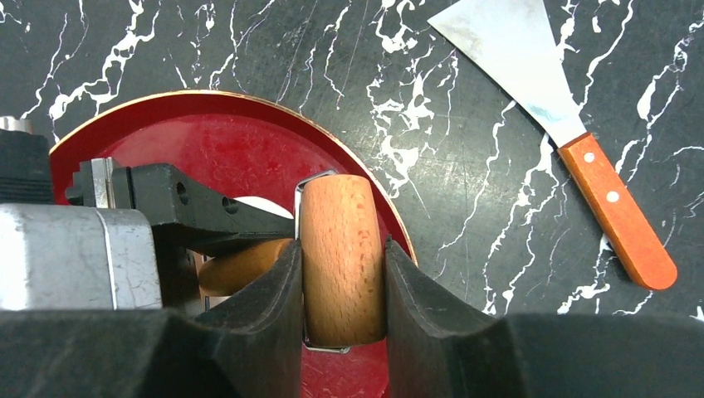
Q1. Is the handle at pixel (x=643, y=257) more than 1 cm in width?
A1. yes

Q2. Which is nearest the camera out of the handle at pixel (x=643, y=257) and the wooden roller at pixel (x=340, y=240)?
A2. the wooden roller

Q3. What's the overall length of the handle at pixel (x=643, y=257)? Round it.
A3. 11 cm

